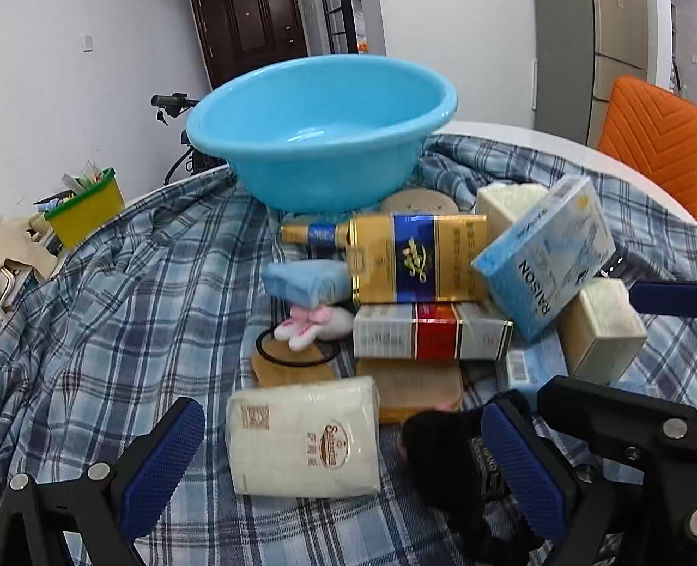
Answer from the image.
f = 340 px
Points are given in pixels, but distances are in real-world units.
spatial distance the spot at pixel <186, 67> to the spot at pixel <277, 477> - 323.9 centimeters
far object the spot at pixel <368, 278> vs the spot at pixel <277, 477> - the spot at pixel <368, 278>
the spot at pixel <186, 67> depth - 225.3 centimeters
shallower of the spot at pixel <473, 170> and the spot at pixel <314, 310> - the spot at pixel <314, 310>
